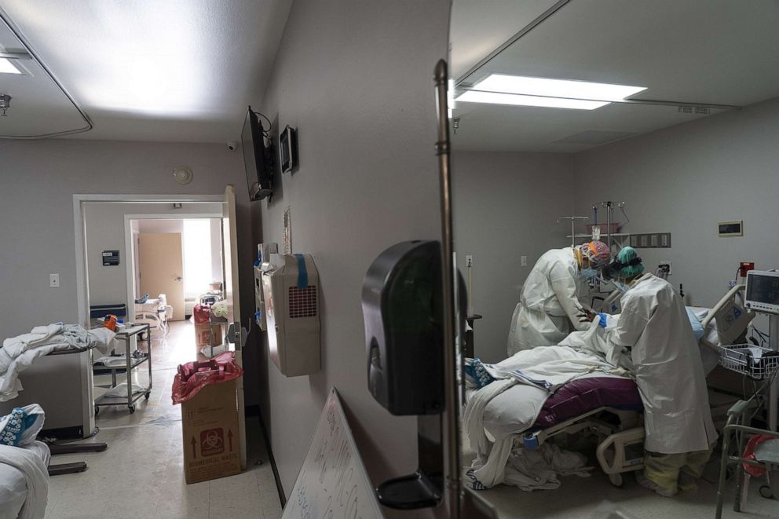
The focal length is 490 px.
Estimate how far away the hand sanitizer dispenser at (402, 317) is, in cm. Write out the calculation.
Edge pixels: (400, 242), (404, 416)
Actual size ≈ 26.4 cm
Size in the image = √((404 − 400)² + (416 − 242)²) = 174 px
Depth = focal length × actual size / size in the image = 490 × 26.4 / 174 = 74.3 cm
